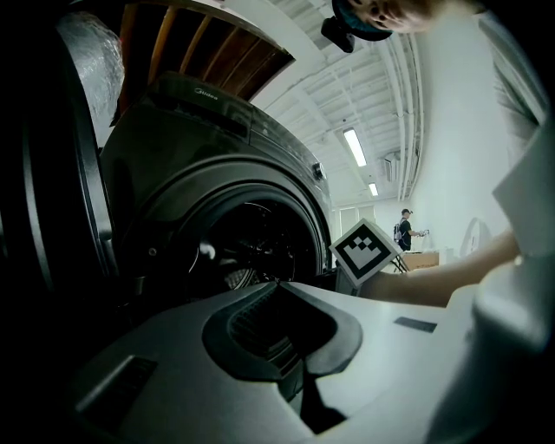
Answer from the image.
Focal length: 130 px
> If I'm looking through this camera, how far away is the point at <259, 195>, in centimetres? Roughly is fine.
roughly 23 centimetres
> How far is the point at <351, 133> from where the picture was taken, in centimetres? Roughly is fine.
roughly 167 centimetres
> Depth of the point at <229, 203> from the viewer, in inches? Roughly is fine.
roughly 7 inches
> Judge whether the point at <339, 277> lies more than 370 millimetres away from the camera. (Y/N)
N
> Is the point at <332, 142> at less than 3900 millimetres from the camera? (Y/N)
Y
